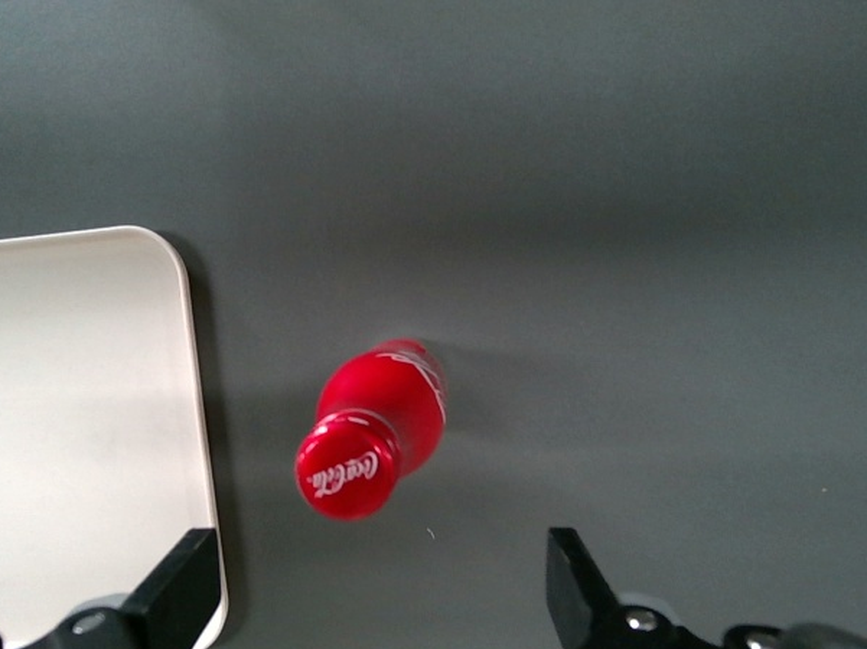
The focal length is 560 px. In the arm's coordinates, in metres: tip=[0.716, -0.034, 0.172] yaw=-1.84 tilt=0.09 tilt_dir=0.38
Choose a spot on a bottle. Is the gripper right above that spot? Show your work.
Bottle: at (370, 429)
Going straight down, the gripper lands at: (414, 419)
Gap right in the picture ~ -0.001 m
Gap up in the picture ~ 0.031 m
Picture right, in the arm's axes = (cos(yaw), sin(yaw)) = (cos(-1.84), sin(-1.84)) = (-0.266, -0.964)
Picture up, in the arm's axes = (-sin(yaw), cos(yaw)) = (0.964, -0.266)
Move = gap right * picture right + gap up * picture up = -0.001 * (-0.266, -0.964) + 0.031 * (0.964, -0.266) = (0.030, -0.007) m
Target = tip + move = (0.716, -0.034) + (0.030, -0.007) = (0.746, -0.041) m
Length of the move = sqrt(0.030**2 + (-0.007)**2) = 0.031 m
Lined up (within 0.02 m)? 0.031 >= 0.02, so no
